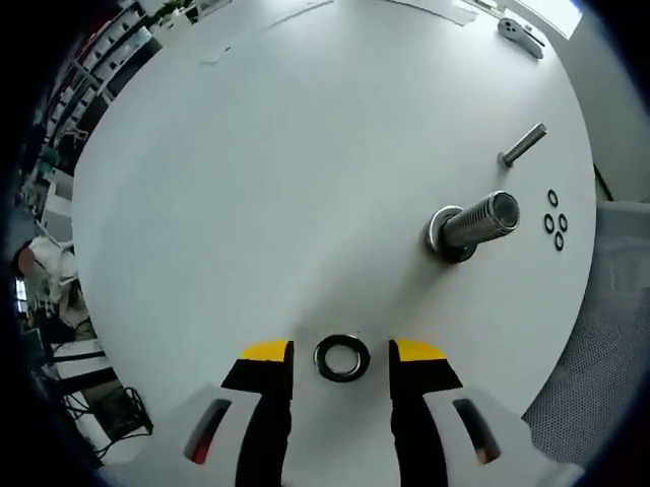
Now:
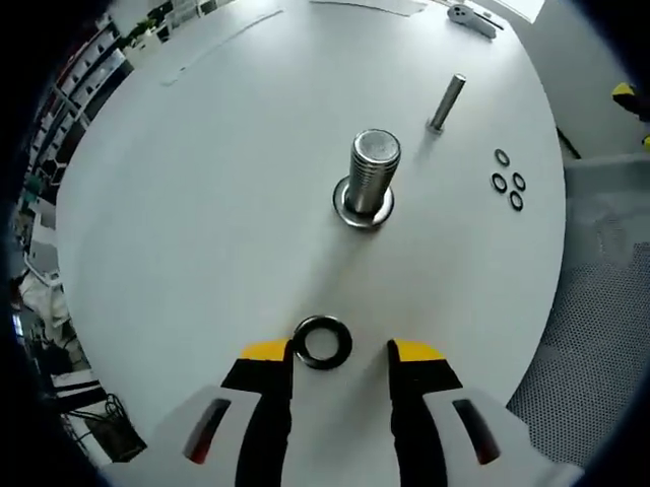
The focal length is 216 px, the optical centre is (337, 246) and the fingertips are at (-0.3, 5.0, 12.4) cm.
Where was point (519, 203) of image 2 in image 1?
[561, 243]
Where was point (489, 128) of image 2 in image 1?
[543, 166]
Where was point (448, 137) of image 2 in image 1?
[514, 173]
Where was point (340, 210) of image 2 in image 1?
[431, 241]
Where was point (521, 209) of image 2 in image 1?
[561, 249]
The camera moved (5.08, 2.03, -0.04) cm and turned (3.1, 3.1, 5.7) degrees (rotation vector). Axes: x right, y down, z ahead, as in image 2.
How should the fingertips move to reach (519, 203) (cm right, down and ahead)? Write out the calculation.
Match in image 1: (561, 243)
Lens distortion: large, but it has little effect on this depth
Corrected for the turn = (561, 243) rotated by (-3.1, -3.1, -5.7) degrees = (537, 234)
Disparity in y = 234 - 203 = 31 px
Pixels from centre = 234 - 246 = -12 px
Depth = (focal length × move down - pixels from centre × move ahead) / disparity = (216 × 2.03 - (-12) × (-0.04)) / 31 = (438.48 - 0.48) / 31 = 438 / 31 = 14.1 cm
Right of the camera ≈ 16.5 cm
Down from the camera ≈ -3.9 cm
From the fingertips = (right, down, depth) - fingertips = (16.5, -3.9, 14.1) - (-0.3, 5.0, 12.4) = (16.8, -8.9, 1.7) cm
Would the fingertips close on that exact spot? no
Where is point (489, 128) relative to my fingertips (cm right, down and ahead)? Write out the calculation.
Match in image 1: (543, 166)
Lens distortion: too large to triangulate
Depth ≈ 15.5 cm
Right of the camera ≈ 15.5 cm
Down from the camera ≈ -12.1 cm
From the fingertips = (right, down, depth) - fingertips = (15.5, -12.1, 15.5) - (-0.3, 5.0, 12.4) = (15.8, -17.1, 3.1) cm
Would the fingertips close on that exact spot? no
